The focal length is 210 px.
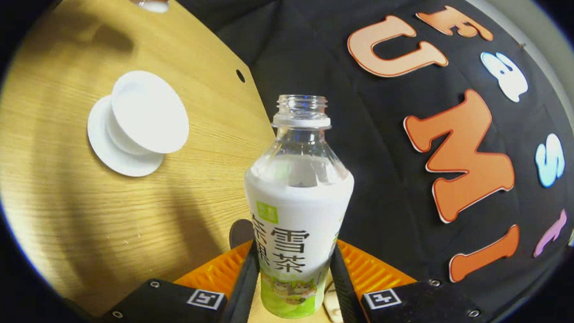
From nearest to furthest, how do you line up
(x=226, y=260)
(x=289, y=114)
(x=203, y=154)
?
(x=289, y=114), (x=226, y=260), (x=203, y=154)

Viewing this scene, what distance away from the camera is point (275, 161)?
0.295 ft

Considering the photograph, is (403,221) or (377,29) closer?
(403,221)

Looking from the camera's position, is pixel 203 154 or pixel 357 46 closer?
pixel 203 154

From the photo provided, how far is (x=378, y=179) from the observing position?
0.48 m

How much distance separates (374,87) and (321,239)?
1.812ft

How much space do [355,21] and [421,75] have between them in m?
0.34

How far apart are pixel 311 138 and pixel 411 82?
561 mm

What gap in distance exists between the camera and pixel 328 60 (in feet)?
1.87

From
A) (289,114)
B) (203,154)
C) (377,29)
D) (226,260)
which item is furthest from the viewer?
(377,29)

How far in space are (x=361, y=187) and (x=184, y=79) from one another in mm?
500

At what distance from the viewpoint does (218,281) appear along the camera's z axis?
0.09 meters

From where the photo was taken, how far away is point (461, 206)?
370 millimetres

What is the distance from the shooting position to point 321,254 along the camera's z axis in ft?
0.32

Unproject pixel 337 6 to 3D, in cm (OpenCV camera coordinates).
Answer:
(19.5, -69.6, 56.7)

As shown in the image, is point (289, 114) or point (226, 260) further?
point (226, 260)

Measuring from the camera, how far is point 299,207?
0.263ft

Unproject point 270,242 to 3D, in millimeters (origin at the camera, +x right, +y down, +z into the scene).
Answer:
(-8, 45, 93)

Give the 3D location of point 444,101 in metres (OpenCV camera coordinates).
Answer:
(0.437, -0.183, 0.420)

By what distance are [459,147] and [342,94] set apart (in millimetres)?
372

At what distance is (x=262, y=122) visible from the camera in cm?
59.9

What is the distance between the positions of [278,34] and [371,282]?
84.1cm

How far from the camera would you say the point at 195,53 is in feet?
1.38
